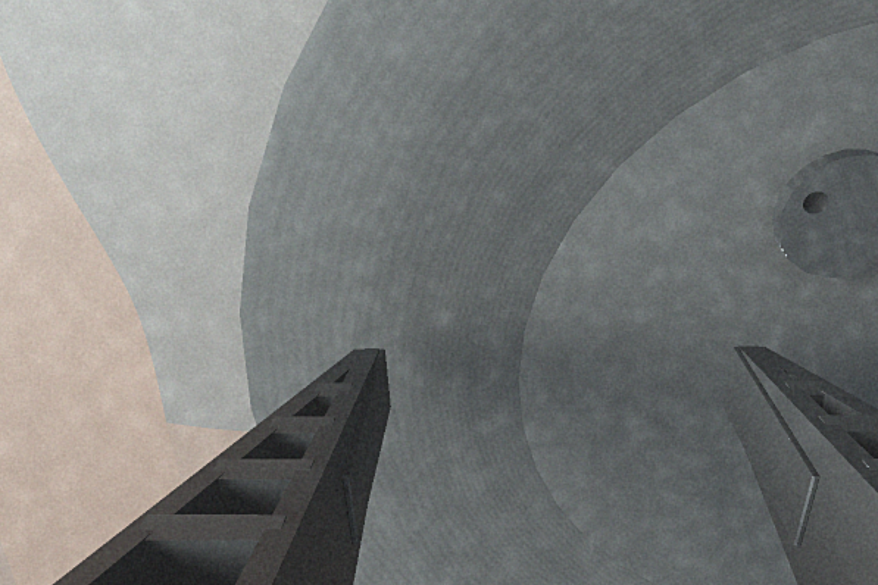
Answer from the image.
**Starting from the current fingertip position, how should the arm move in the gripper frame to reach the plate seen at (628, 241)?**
right: 13 mm / up: 20 mm / forward: 14 mm

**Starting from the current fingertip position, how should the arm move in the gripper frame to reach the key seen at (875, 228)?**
right: 53 mm / up: 25 mm / forward: 8 mm

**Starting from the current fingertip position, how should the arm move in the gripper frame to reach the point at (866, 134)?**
right: 49 mm / up: 40 mm / forward: 12 mm

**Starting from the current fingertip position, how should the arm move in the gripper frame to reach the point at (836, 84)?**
right: 42 mm / up: 48 mm / forward: 12 mm

